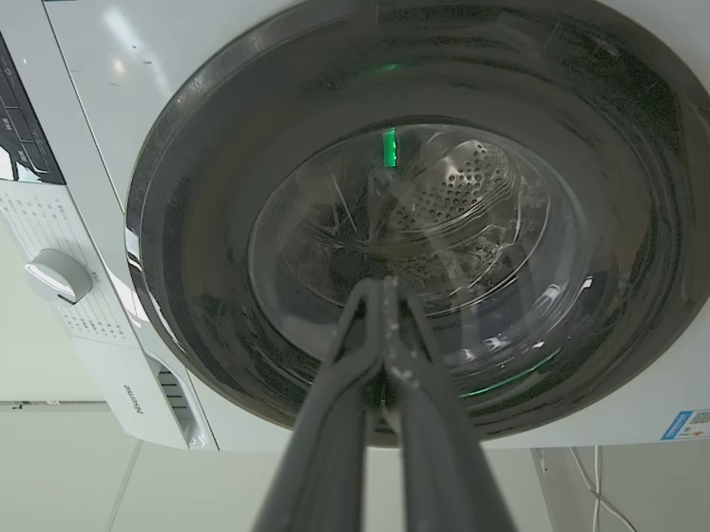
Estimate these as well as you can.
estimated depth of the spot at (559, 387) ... 47 cm
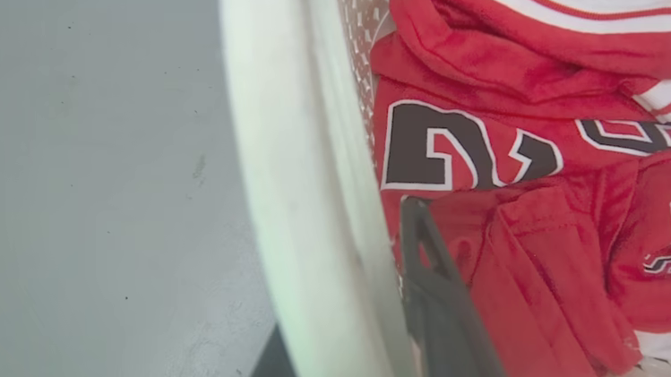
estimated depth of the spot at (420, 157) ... 19 cm
